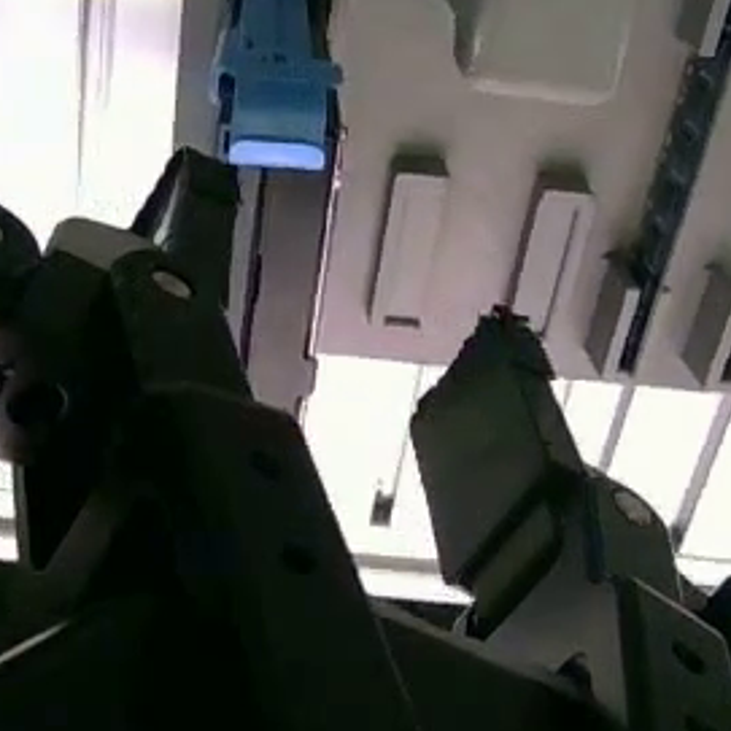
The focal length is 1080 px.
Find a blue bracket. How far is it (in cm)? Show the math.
Position in the image: (273, 74)
Endpoints: (215, 66), (342, 73)
Size in the image = √((342 - 215)² + (73 - 66)²) = 127 px
Real size ≈ 2.5 cm
Distance from the camera = focal length · real size / size in the image = 1080 · 2.5 / 127 = 21.3 cm
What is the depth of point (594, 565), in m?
0.107
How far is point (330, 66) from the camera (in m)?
0.202
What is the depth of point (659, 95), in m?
0.333
